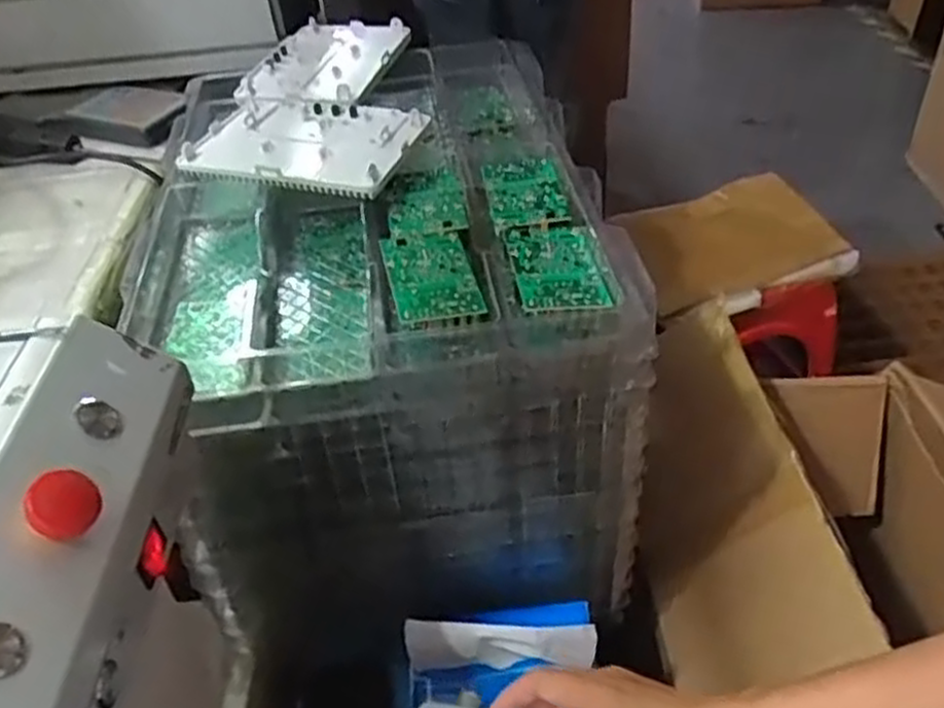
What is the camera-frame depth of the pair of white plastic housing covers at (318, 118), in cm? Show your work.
Opposite edges: (180, 147), (412, 145)
Actual size across the view ≈ 21.9 cm
Size in pixels = √((412 − 180)² + (147 − 145)²) = 232 px
Focal length ≈ 810 px
Depth = focal length × actual size ÷ size in pixels = 810 × 21.9 ÷ 232 = 76.5 cm
